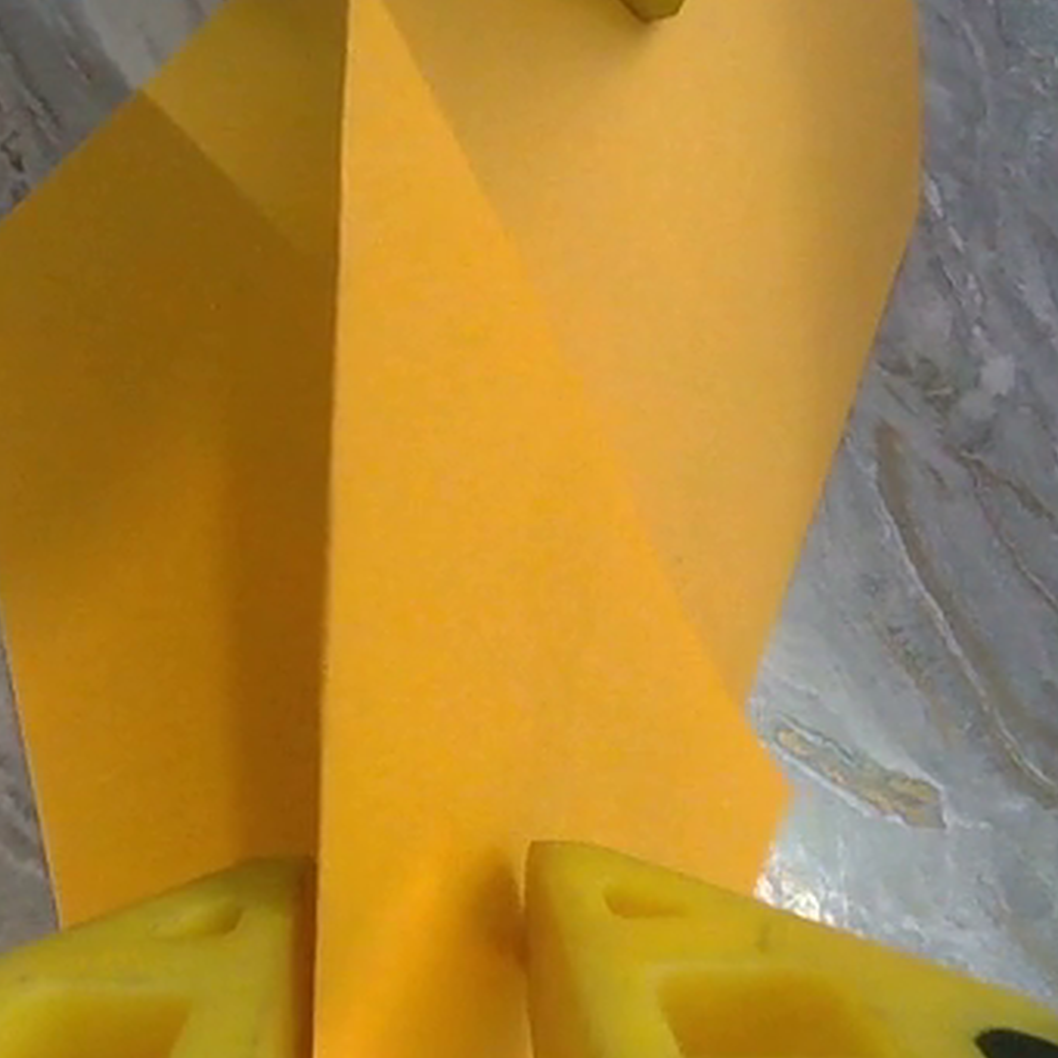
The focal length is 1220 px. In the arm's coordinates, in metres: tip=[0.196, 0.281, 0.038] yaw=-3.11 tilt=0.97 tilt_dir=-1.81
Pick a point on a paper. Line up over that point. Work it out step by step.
Paper: at (442, 479)
Spot straight below the gripper: (427, 909)
Error right in the picture ~ -0.006 m
Error up in the picture ~ 0.026 m
Picture right, in the arm's axes = (cos(yaw), sin(yaw)) = (cos(-3.11), sin(-3.11)) = (-1.000, -0.032)
Picture up, in the arm's axes = (-sin(yaw), cos(yaw)) = (0.032, -1.000)
Move = error right * picture right + error up * picture up = -0.006 * (-1.000, -0.032) + 0.026 * (0.032, -1.000) = (0.007, -0.026) m
New position = tip + move = (0.196, 0.281) + (0.007, -0.026) = (0.203, 0.255) m
Distance to move = sqrt(0.007**2 + (-0.026)**2) = 0.027 m
Lined up before moving (within 0.02 m)? 0.027 >= 0.02, so no
